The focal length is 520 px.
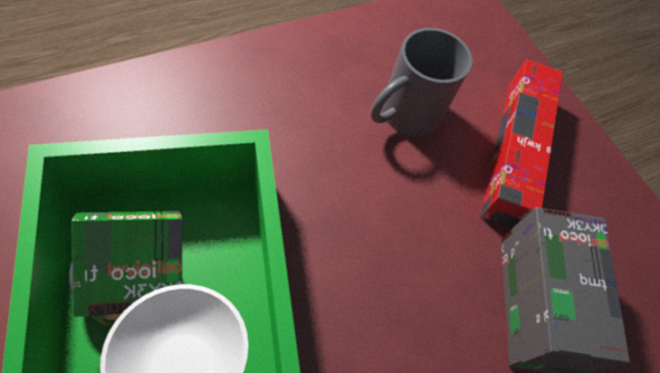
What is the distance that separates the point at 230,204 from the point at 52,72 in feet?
4.39

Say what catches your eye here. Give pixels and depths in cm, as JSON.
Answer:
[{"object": "bowl", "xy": [175, 349], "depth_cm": 38.8}, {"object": "box", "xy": [561, 295], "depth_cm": 42.9}]

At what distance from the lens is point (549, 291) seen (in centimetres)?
42.9

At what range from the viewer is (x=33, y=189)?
409 mm

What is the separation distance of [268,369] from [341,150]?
0.770 feet

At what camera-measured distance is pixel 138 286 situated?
38.7cm

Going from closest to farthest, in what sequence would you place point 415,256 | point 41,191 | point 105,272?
point 105,272, point 41,191, point 415,256

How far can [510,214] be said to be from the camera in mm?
517

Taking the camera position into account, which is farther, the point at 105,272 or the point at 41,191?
the point at 41,191

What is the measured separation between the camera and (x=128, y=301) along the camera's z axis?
1.268ft

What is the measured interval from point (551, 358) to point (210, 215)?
32.0 cm

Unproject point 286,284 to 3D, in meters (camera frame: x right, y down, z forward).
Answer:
(-0.034, 0.075, 0.401)

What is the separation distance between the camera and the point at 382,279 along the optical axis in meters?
0.49

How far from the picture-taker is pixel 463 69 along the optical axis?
0.53m

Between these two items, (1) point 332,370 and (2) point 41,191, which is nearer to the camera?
(2) point 41,191

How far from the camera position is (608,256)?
45.3cm

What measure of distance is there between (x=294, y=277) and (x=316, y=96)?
213mm

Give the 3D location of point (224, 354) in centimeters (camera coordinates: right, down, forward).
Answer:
(-7.8, 12.4, 38.4)
